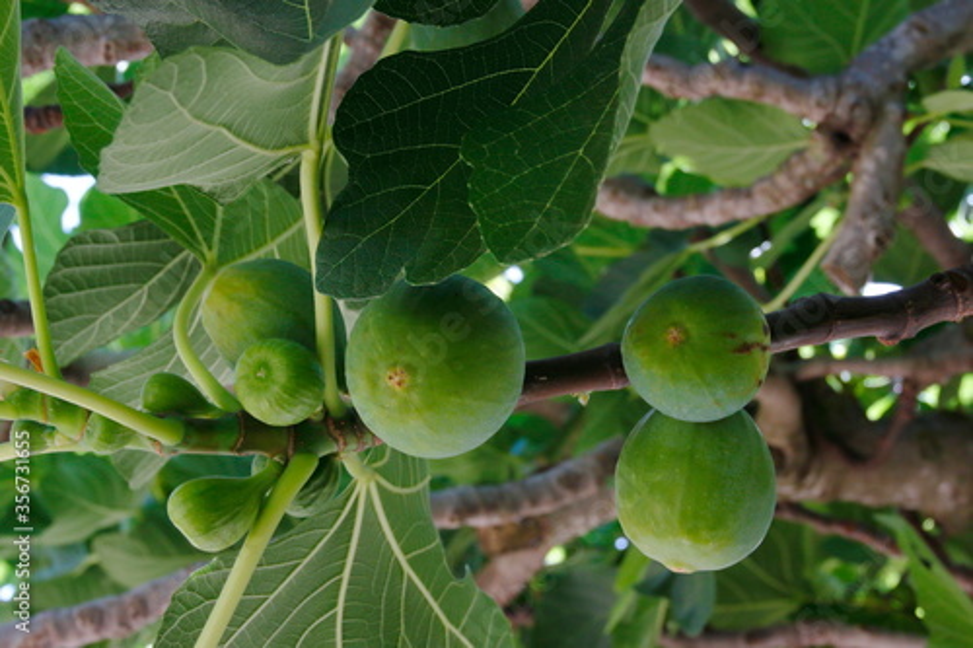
The green stem at (x=320, y=220) — how wide is it in reality? Report lengths in mm. Tell me briefly.
Probably around 5 millimetres.
length the green stem at (x=320, y=220) please
Report lengths in mm. Tell me briefly.
I'd put the green stem at (x=320, y=220) at 100 millimetres.
Can you see whether the lobed leaf at (x=353, y=576) or the unripe fig at (x=436, y=366) is farther from the camera? Tell me briefly.
The lobed leaf sits farther back.
How wide does the hand have to open to take the unripe fig at (x=436, y=366)? Report lengths in mm. Tell me briefly.
Looks like 45 millimetres.
How far away from the viewer does the green stem at (x=320, y=220) sit? Report lengths in mm. Tell me briefly.
407 millimetres or so.
I'd like the distance from the camera to the thick branch at (x=732, y=199). Report lengths in mm. Tell me briefly.
I'd say 722 millimetres.
